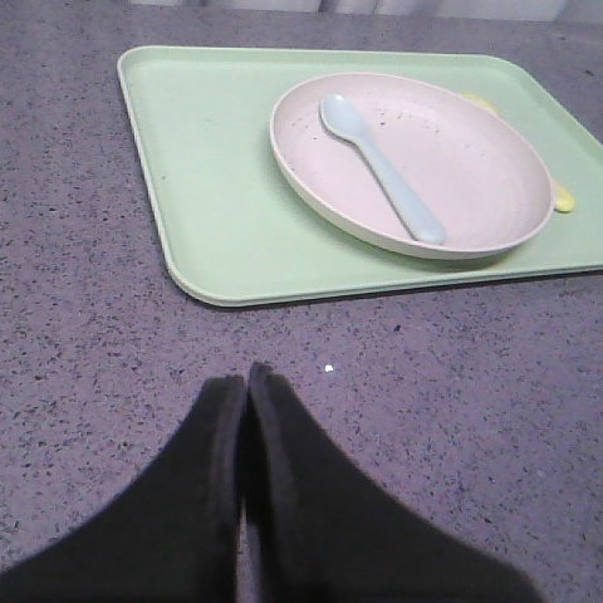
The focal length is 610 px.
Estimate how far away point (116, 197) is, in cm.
38.4
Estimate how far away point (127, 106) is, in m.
0.428
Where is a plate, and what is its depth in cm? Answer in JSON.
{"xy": [474, 170], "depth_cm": 45.8}
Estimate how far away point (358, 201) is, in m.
0.413
